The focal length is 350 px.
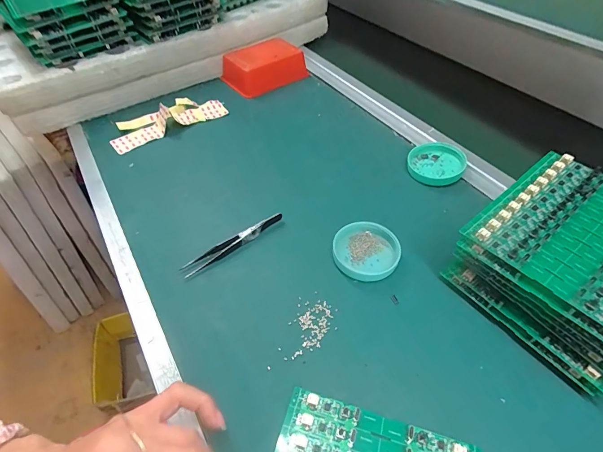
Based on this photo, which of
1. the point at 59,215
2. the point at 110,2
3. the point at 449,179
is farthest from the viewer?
the point at 59,215

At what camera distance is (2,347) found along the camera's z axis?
113.7cm

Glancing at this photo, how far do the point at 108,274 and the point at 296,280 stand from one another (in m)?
0.951

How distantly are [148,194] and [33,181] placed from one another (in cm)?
58.7

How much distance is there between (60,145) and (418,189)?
912mm

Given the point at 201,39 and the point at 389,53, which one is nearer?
the point at 201,39

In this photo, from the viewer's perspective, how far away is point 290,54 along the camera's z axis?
590mm

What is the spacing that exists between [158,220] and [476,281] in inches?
12.88

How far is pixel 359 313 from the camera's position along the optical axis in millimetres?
314

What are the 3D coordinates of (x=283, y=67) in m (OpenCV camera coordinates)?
(-0.029, -0.258, 0.574)

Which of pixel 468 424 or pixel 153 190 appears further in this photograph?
pixel 153 190

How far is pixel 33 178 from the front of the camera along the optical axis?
2.656 feet

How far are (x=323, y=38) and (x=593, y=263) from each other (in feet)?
2.041

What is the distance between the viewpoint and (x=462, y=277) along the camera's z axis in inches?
12.45

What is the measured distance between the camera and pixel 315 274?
34.1 centimetres

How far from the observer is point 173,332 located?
12.01 inches

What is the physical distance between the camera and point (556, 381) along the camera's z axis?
0.269 meters

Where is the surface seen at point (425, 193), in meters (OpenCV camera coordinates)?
(0.145, -0.038, 0.416)

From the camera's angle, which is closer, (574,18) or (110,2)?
(110,2)

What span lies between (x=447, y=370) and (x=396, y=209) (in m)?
0.181

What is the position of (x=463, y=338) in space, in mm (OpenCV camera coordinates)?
(136, 95, 297)

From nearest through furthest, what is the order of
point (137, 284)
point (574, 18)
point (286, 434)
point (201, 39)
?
point (286, 434) < point (137, 284) < point (201, 39) < point (574, 18)

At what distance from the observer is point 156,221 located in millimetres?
393
